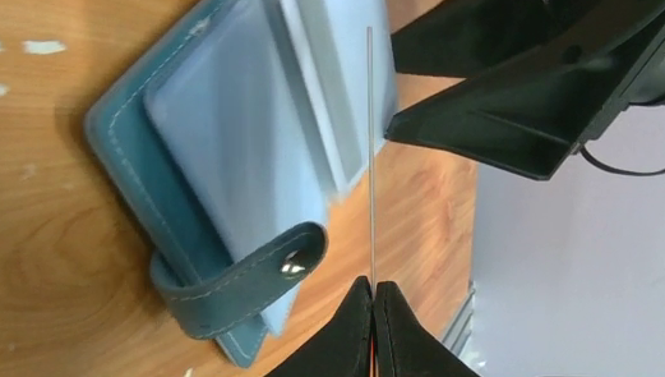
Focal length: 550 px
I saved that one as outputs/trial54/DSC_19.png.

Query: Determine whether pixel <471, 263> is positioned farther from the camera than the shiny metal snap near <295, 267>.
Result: Yep
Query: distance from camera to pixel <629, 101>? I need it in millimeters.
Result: 249 mm
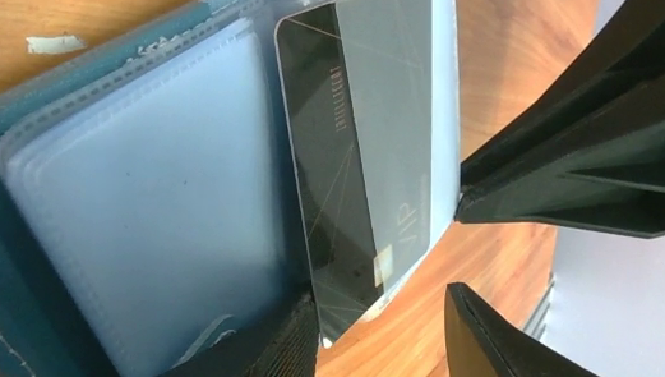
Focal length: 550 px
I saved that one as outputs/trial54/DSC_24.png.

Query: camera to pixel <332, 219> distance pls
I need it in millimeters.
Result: 132 mm
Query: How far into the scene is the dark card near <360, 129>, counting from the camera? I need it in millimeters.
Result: 131 mm
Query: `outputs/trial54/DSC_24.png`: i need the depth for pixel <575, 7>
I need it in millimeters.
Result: 442 mm
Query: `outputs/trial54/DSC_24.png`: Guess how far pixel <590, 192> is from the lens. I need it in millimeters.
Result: 187 mm
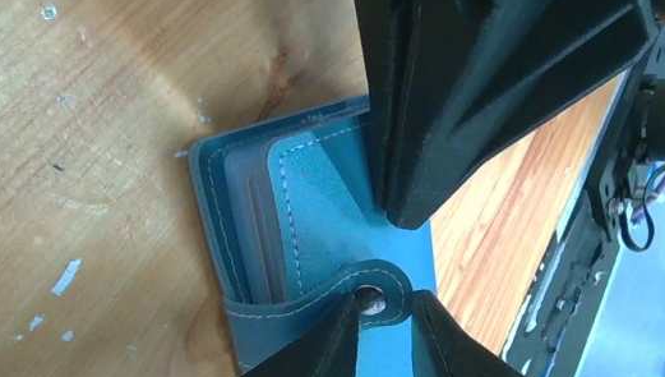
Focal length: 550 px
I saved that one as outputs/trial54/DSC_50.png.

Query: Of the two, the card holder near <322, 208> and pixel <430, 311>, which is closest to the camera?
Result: Pixel <430, 311>
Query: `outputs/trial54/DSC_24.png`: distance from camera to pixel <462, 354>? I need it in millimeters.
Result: 112 mm
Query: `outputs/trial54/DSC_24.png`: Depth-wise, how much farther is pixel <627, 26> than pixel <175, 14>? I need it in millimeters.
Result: 73 mm
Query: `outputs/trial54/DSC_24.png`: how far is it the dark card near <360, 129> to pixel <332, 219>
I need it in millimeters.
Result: 22 mm
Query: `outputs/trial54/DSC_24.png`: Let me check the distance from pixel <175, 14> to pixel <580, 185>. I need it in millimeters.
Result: 142 mm
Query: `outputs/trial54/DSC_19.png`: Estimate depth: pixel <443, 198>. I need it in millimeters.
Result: 490 mm
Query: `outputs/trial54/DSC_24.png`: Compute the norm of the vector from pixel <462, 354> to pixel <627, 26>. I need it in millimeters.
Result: 126 mm
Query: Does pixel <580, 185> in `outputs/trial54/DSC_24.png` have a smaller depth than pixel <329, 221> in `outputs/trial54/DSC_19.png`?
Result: Yep
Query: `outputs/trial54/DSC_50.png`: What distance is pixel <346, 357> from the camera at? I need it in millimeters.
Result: 118 mm
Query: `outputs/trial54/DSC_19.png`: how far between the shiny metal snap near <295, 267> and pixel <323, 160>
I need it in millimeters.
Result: 77 mm
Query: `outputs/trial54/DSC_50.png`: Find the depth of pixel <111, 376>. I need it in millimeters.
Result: 132 mm
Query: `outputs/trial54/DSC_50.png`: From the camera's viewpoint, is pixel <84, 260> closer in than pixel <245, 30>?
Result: Yep
